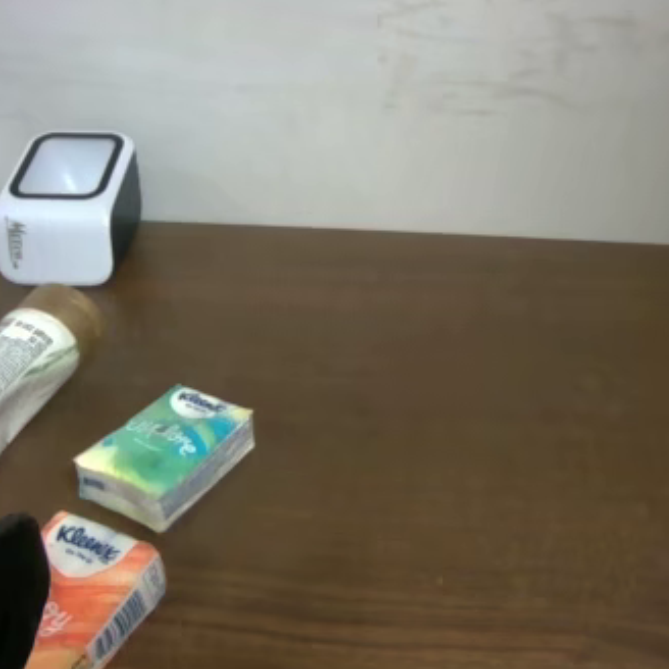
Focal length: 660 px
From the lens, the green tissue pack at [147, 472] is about 12.0 in away.
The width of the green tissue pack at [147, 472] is 2.1 in.
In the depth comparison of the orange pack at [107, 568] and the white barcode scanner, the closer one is the orange pack.
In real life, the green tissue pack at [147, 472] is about 2.9 in long.
